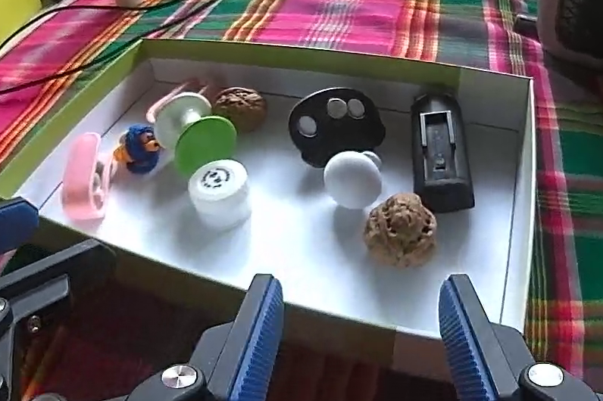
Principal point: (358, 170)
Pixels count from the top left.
quick one: x, y, z of the green-and-white spool from the camera in centimetres? axes x forward, y left, z up.

[20.4, 7.3, 2.1]

Using a camera-centered coordinate system with x forward, y left, z up, where is the white knob, in centimetres?

[19.6, 0.2, -0.4]

